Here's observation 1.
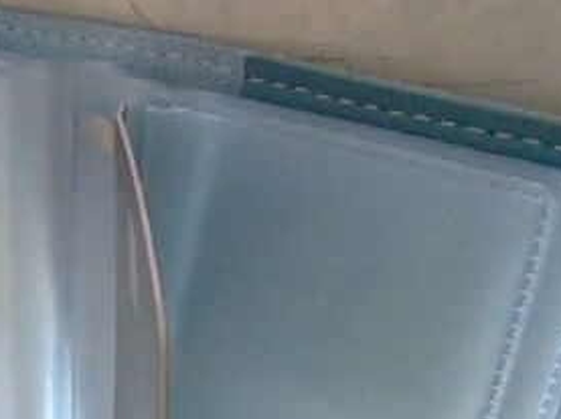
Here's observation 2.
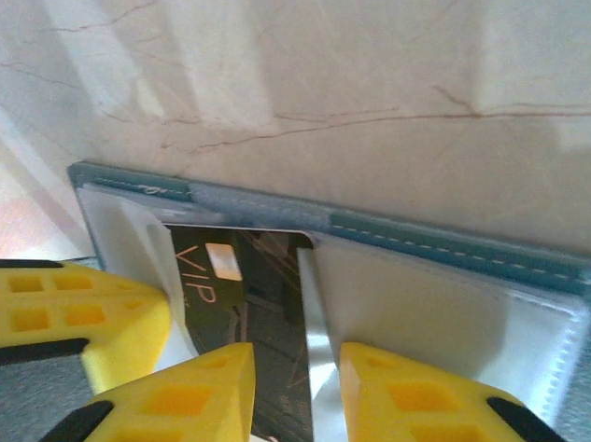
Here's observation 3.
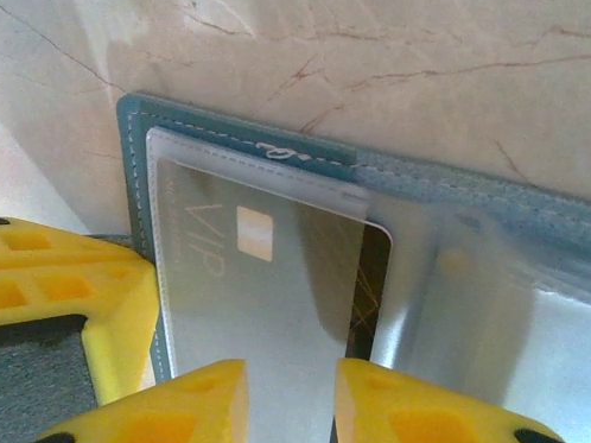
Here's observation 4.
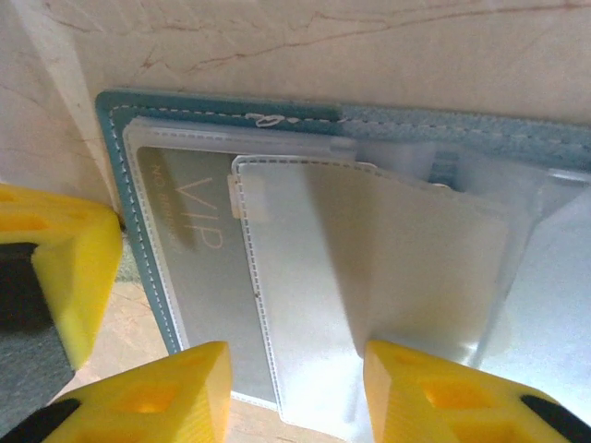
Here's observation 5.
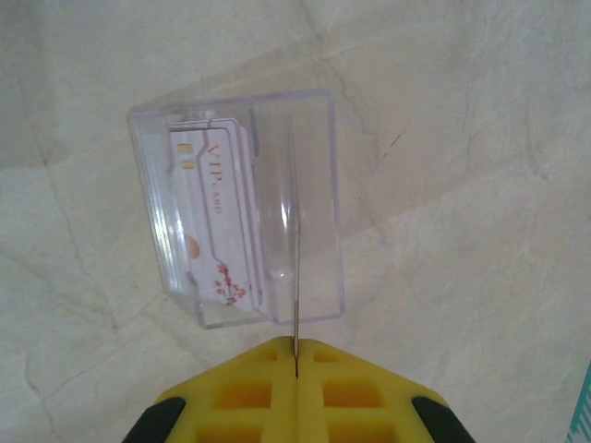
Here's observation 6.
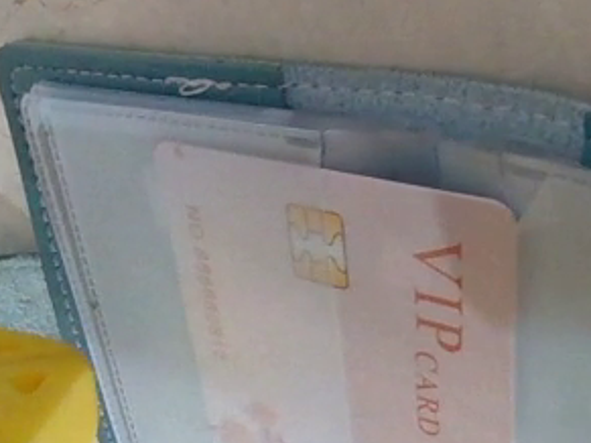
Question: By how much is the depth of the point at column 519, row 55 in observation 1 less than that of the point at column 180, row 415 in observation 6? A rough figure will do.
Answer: 5 centimetres

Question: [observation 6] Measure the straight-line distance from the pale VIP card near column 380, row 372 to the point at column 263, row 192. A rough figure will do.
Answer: ~3 centimetres

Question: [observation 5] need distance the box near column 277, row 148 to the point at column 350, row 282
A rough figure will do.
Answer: ~10 centimetres

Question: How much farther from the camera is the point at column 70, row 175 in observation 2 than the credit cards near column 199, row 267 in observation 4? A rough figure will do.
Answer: 4 centimetres

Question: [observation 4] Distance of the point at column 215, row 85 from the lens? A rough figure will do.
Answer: ~8 centimetres

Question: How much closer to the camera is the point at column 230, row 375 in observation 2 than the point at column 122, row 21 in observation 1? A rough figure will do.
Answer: 4 centimetres

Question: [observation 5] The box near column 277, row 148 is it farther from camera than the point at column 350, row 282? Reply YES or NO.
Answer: NO

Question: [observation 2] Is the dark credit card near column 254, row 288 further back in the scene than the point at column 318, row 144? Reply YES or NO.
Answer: YES

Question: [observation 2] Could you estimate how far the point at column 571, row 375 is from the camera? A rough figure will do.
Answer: ~7 centimetres

